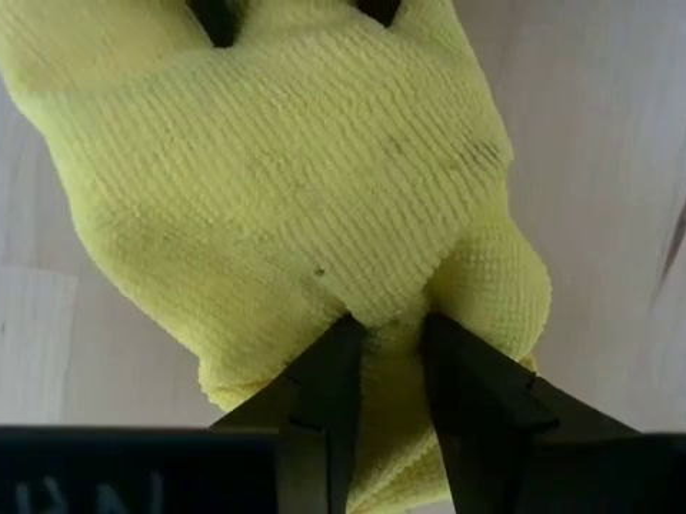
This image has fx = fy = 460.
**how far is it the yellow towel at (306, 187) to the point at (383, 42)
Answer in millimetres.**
approx. 30 mm

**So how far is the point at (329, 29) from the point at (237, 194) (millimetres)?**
approx. 35 mm

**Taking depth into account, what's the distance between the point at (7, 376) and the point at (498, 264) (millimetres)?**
approx. 122 mm

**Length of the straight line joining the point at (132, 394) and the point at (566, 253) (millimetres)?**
approx. 113 mm

